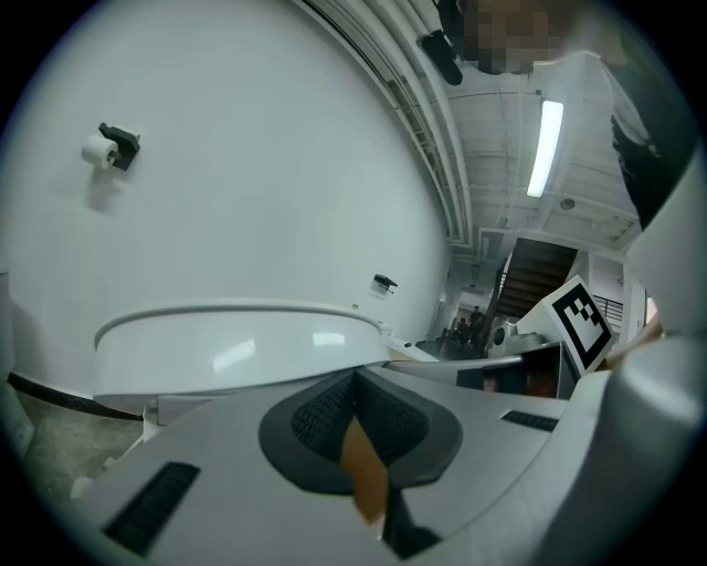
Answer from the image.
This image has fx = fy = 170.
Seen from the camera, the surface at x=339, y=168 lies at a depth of 893 millimeters.
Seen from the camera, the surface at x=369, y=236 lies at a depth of 1231 millimeters.
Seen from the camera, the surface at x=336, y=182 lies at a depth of 901 millimeters.
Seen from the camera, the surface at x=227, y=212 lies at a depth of 546 millimeters.
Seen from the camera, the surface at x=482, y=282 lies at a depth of 3683 millimeters.
